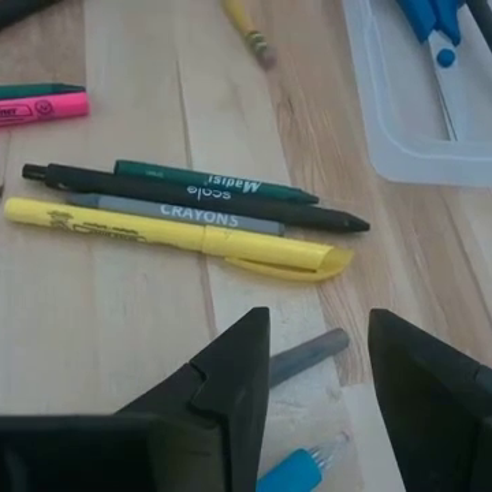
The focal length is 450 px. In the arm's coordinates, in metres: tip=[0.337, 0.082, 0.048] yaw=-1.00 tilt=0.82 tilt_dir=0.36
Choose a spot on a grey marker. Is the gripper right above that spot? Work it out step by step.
Grey marker: pixel (305, 358)
Spot straight below the gripper: (271, 371)
Error right in the image ≈ 0.013 m
Error up in the image ≈ 0.005 m
Image right, in the arm's axes = (cos(yaw), sin(yaw)) = (cos(-1.00), sin(-1.00)) = (0.540, -0.841)
Image up, in the arm's axes = (-sin(yaw), cos(yaw)) = (0.841, 0.540)
Move = error right × image right + error up × image up = 0.013 × (0.540, -0.841) + 0.005 × (0.841, 0.540) = (0.011, -0.008) m
Target = tip + move = (0.337, 0.082) + (0.011, -0.008) = (0.348, 0.074) m
Length of the move = √(0.011² + (-0.008)²) = 0.014 m
Lined up (within 0.02 m)? 0.014 < 0.02, so yes
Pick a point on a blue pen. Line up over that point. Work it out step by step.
Blue pen: pixel (298, 470)
Spot straight below the gripper: (271, 371)
Error right in the image ≈ 0.008 m
Error up in the image ≈ -0.034 m
Image right, in the arm's axes = (cos(yaw), sin(yaw)) = (cos(-1.00), sin(-1.00)) = (0.540, -0.841)
Image up, in the arm's axes = (-sin(yaw), cos(yaw)) = (0.841, 0.540)
Move = error right × image right + error up × image up = 0.008 × (0.540, -0.841) + (-0.034) × (0.841, 0.540) = (-0.024, -0.025) m
Target = tip + move = (0.337, 0.082) + (-0.024, -0.025) = (0.313, 0.057) m
Length of the move = √((-0.024)² + (-0.025)²) = 0.035 m
Lined up already (within 0.02 m)? 0.035 ≥ 0.02, so no
